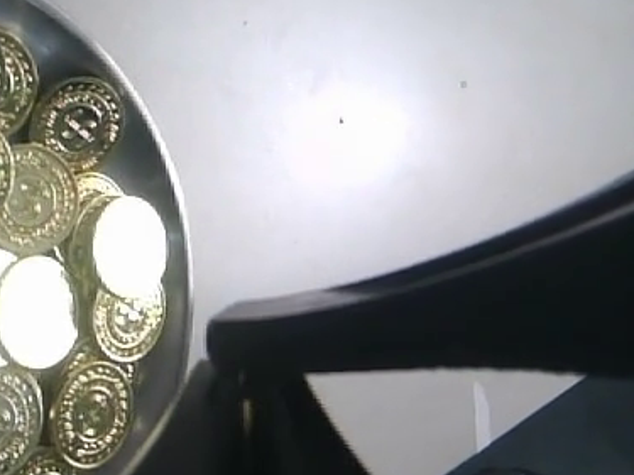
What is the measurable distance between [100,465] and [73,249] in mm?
74

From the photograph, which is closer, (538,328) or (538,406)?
(538,328)

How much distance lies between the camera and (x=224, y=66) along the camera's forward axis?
0.34 metres

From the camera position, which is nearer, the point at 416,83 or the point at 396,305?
the point at 396,305

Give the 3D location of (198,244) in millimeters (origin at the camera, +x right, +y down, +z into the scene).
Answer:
(-47, 3, 325)

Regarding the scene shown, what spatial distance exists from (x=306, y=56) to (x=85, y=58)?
144mm

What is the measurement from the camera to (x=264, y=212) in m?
0.36

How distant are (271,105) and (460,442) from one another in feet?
0.85

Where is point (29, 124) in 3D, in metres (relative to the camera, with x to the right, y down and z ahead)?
(-0.090, -0.035, 0.252)

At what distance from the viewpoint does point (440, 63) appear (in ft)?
1.61

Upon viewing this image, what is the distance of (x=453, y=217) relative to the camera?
50.7 cm

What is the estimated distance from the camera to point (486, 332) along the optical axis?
86 mm

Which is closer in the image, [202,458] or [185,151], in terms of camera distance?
[202,458]

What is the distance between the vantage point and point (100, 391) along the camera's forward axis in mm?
277

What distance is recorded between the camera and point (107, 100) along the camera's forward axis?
270 millimetres

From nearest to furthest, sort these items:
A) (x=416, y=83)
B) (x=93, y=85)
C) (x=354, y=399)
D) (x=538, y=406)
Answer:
(x=93, y=85) → (x=354, y=399) → (x=416, y=83) → (x=538, y=406)

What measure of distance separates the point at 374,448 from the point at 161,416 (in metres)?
0.17

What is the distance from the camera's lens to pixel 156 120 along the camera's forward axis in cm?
30.5

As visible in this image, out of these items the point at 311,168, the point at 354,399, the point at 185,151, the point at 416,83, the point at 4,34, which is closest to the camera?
the point at 4,34

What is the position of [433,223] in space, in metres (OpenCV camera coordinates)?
(0.067, -0.008, 0.487)

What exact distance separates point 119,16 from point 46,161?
0.07m

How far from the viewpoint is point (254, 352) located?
9.7 centimetres

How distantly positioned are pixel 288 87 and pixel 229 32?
0.145 feet
